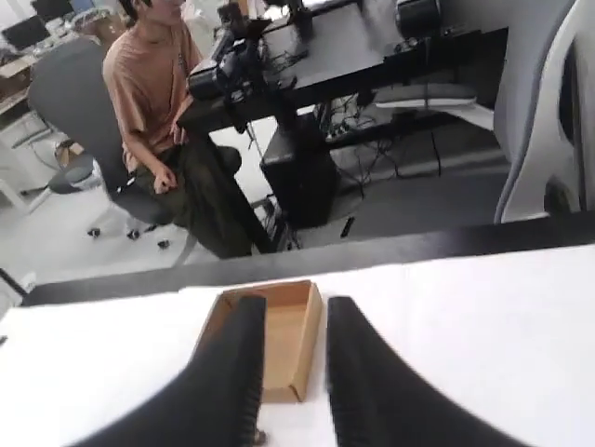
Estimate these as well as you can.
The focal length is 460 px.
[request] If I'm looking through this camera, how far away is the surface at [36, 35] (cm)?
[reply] 450.4 centimeters
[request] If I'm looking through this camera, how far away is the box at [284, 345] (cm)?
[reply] 58.4 centimeters
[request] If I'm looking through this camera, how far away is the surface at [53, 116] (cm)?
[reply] 178.5 centimeters
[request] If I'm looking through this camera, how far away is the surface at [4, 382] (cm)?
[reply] 74.4 centimeters
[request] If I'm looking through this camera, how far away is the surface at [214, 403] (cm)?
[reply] 7.0 centimeters
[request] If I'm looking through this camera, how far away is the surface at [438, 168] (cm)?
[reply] 191.1 centimeters
